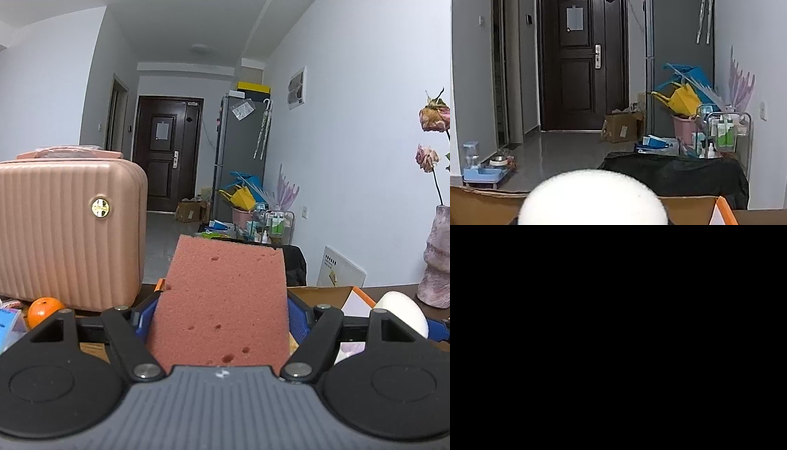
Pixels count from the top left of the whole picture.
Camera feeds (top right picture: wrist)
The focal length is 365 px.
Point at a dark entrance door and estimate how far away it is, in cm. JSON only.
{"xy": [580, 61], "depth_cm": 468.0}
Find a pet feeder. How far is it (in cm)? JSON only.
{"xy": [489, 171], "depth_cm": 282.2}
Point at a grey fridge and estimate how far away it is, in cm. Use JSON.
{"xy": [677, 47], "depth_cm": 280.8}
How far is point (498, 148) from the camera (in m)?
3.72
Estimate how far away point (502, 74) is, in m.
3.70
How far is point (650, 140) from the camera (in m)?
2.86
